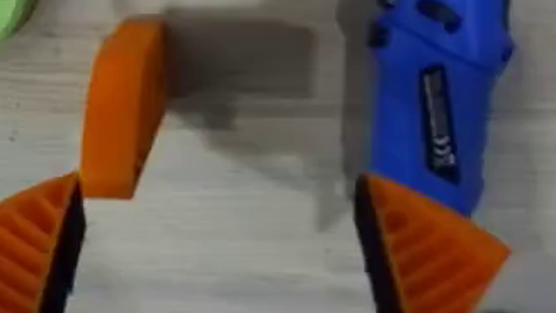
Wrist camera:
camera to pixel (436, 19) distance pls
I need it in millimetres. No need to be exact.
It's about 234 mm away.

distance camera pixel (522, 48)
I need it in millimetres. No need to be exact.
Approximately 281 mm.

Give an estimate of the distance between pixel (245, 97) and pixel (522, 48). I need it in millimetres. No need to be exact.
roughly 121 mm

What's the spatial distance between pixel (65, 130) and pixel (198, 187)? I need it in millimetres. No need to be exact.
Straight line: 72 mm.

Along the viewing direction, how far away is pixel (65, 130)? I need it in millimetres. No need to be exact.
It's 296 mm away.

